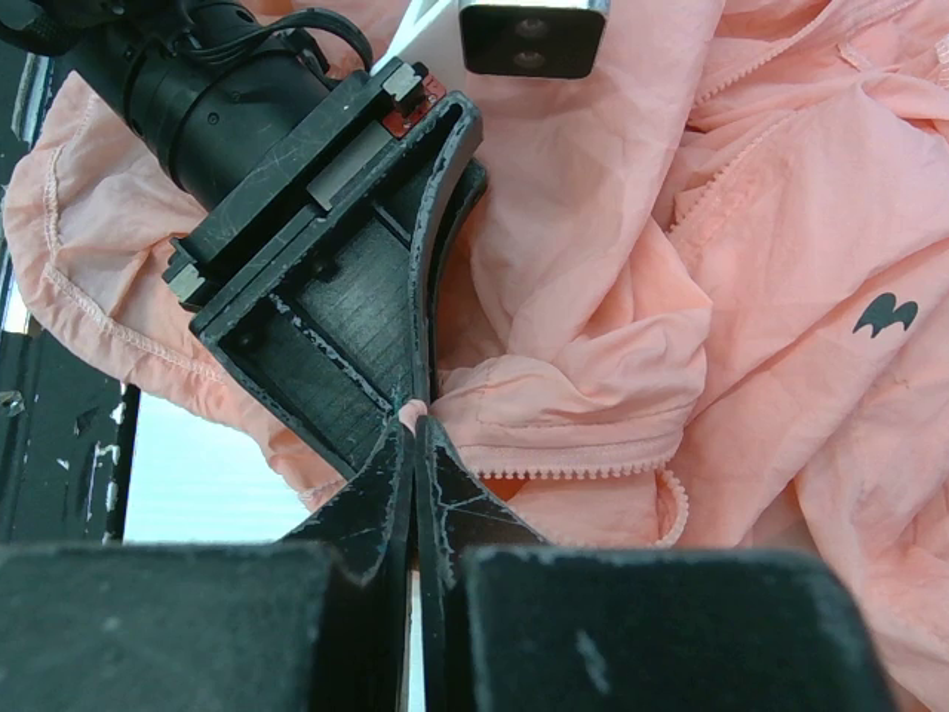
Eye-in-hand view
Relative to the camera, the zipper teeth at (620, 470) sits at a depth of 186 mm.
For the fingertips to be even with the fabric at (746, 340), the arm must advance 60 mm.
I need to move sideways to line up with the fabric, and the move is 112 mm right.
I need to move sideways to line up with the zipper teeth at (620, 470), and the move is 59 mm right.
